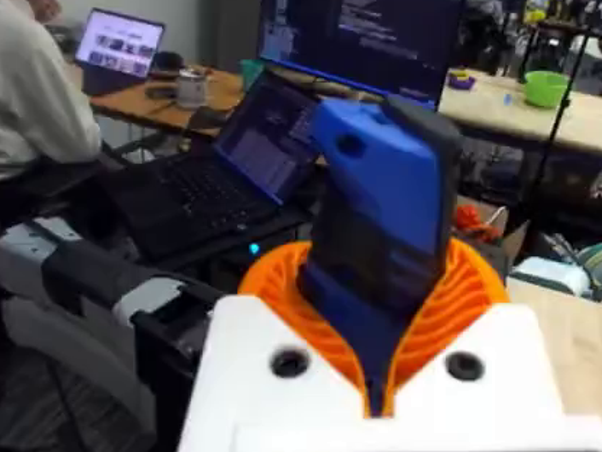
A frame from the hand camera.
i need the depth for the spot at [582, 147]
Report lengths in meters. ~1.922 m
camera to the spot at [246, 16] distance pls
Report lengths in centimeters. ~311.8 cm
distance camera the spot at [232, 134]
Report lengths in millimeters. ~1128 mm
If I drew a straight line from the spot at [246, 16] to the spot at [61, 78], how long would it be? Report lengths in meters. ~1.978 m
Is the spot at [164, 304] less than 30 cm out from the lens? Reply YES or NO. NO
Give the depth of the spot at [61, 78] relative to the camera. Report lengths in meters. ~1.357 m
